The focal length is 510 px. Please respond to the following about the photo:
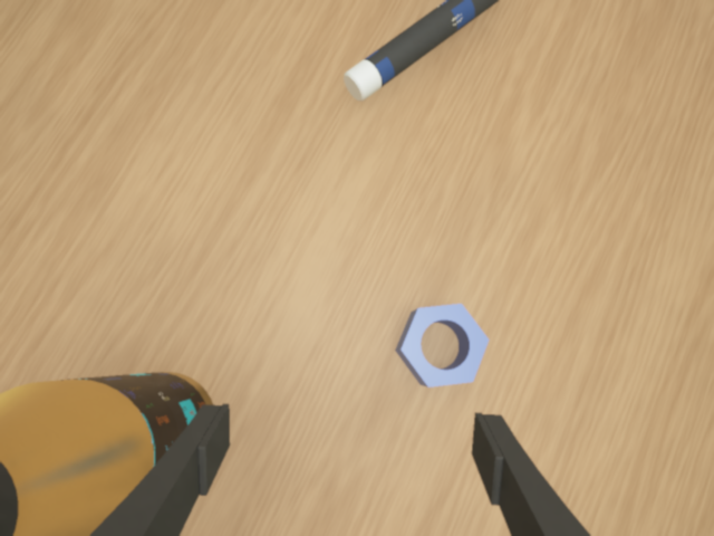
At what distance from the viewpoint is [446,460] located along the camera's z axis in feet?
0.851

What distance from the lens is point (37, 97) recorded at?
0.278m

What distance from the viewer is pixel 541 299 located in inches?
10.94

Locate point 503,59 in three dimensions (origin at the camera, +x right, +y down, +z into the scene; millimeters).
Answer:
(87, -124, 302)

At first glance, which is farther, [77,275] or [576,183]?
[576,183]

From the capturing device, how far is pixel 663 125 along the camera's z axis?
30.2cm

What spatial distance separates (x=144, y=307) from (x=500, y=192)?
0.203 metres

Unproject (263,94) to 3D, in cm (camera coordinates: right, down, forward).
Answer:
(-5.3, -9.8, 28.8)

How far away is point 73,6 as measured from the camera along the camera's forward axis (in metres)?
0.289

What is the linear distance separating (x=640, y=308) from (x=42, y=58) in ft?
1.180

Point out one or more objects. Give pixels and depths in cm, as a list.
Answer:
- nut (465, 338): 25.6 cm
- marker (412, 46): 28.1 cm
- bottle (85, 446): 13.1 cm

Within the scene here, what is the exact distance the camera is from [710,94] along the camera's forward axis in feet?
1.011

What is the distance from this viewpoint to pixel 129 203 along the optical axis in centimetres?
27.1

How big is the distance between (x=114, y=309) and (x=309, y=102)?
0.154 m

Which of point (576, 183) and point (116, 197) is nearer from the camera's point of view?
point (116, 197)

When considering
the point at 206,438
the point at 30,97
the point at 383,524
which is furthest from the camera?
the point at 30,97

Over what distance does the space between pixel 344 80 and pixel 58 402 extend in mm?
218

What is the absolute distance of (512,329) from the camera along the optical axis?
274 mm
